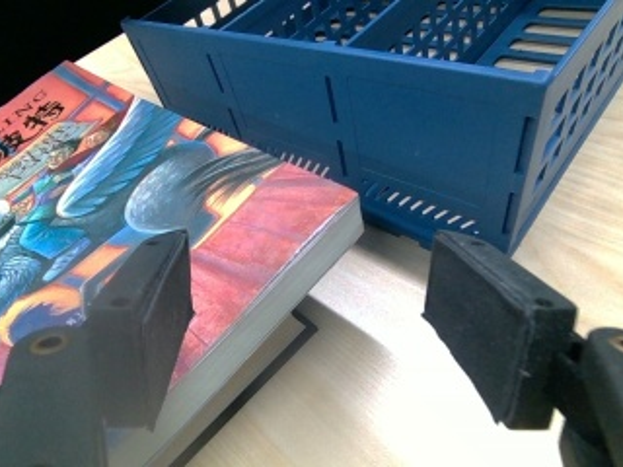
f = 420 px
Find the real distance, not the image one, between the spot at pixel (612,302) and the spot at pixel (571,201). Use inches. Just the number.
Answer:
2
Need depth of the spot at pixel (571,201) from the camera. Use inches. Just the number.
Answer:
9
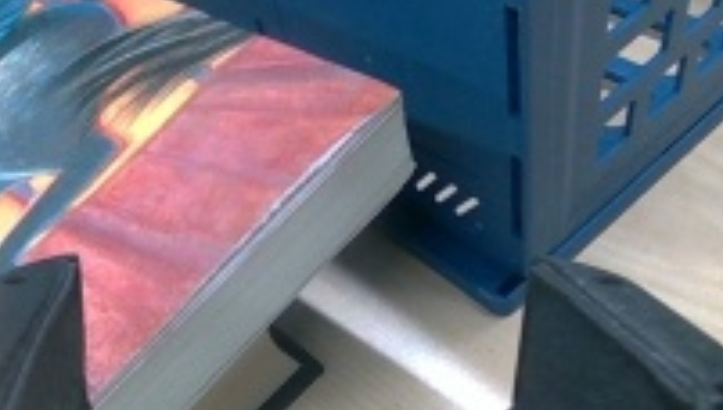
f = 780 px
Find the real distance, not the image one, between the spot at pixel (311,368) and the spot at pixel (138,278). Use inches. Just the number.
Answer:
3
Need depth of the spot at pixel (688,271) from the camera. Use inches. Just the number.
Answer:
8
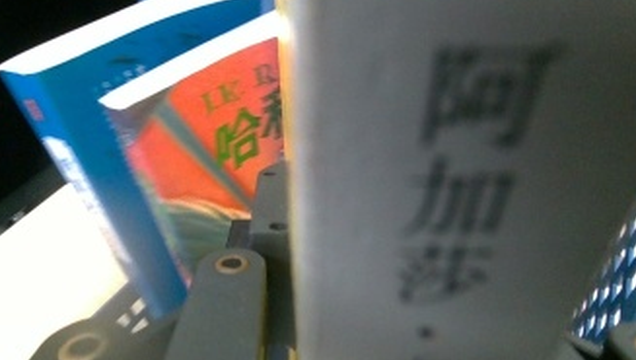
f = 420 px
Find the real distance, not the image one, between the spot at pixel (76,236) and the blue book located at (80,135). Use inches. Just the number.
Answer:
12
Need depth of the spot at pixel (47,119) from the camera. Use inches. Just the number.
Answer:
7
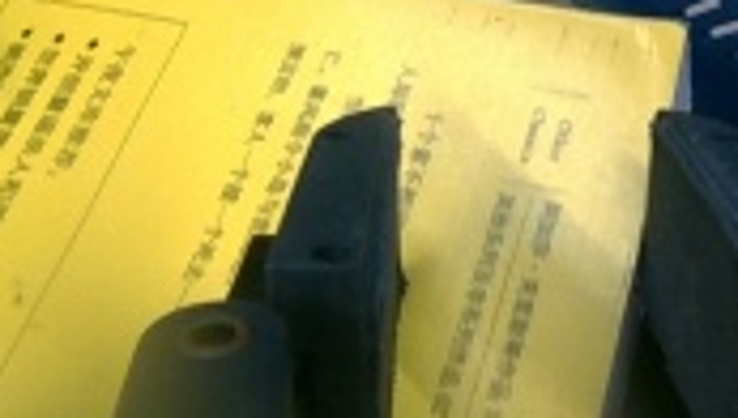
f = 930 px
Find the real distance, not the image one, between the spot at pixel (415,287) and the spot at pixel (680,309). Use inches. Just the number.
Answer:
1
Need depth of the cover located at (74,262) from the camera. Use inches. Just the number.
Answer:
4
